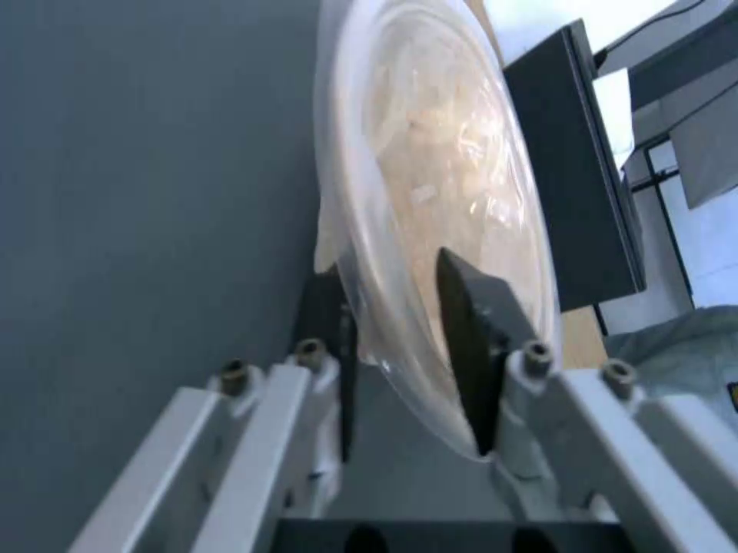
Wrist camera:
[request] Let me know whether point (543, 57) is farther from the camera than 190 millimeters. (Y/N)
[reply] Y
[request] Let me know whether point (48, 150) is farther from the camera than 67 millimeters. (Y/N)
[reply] Y
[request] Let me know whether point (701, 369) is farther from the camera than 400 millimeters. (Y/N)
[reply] Y
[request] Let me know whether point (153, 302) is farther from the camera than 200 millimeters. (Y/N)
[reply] N
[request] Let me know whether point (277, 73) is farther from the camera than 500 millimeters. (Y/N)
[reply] N
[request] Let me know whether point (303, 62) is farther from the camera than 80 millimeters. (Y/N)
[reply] Y
